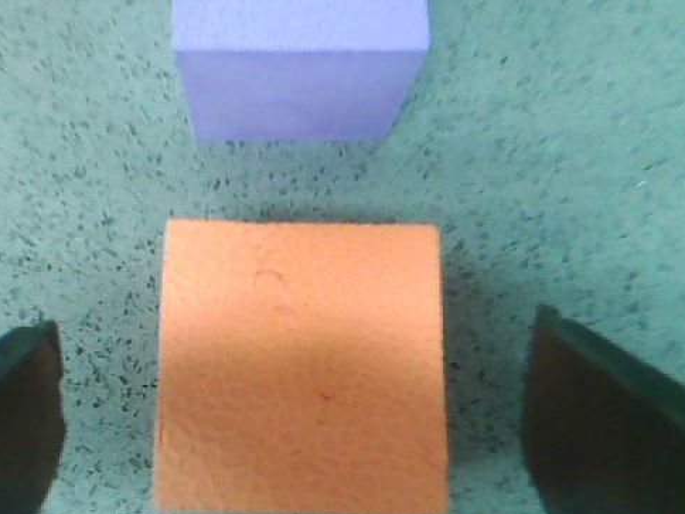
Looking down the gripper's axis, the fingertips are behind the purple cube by 7cm.
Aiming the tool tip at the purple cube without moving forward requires 0cm right and 6cm up.
